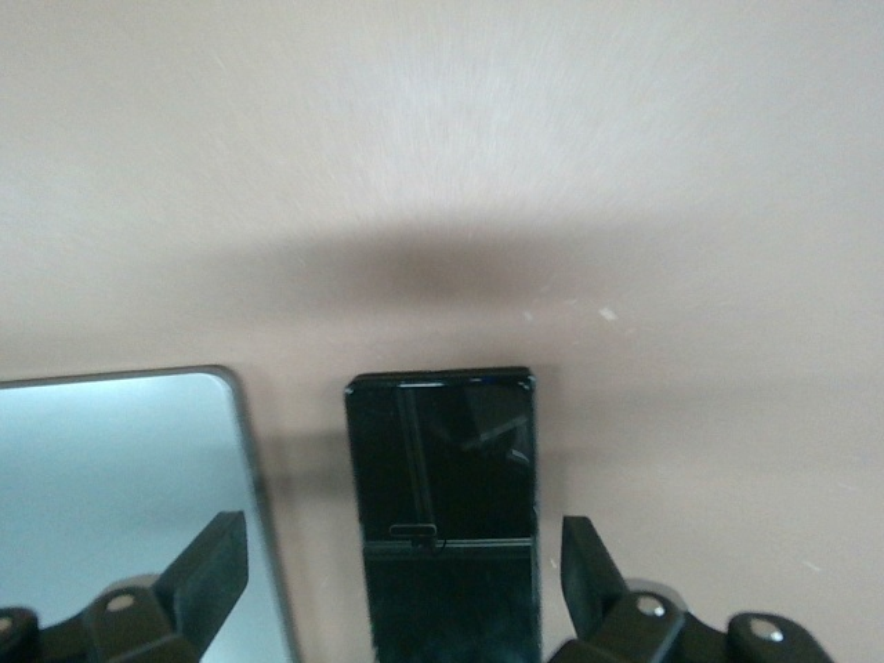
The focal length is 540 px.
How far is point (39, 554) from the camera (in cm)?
23.6
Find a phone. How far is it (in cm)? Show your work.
Location: (444, 455)
Edge pixels: (359, 519), (536, 514)
Size in the image = sqrt((536 - 359)**2 + (519 - 514)**2) = 177 px
True size ~ 6.8 cm
Depth = focal length * true size / size in the image = 540 * 6.8 / 177 = 20.7 cm
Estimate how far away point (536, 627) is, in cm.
21.4
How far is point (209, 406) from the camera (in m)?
0.21
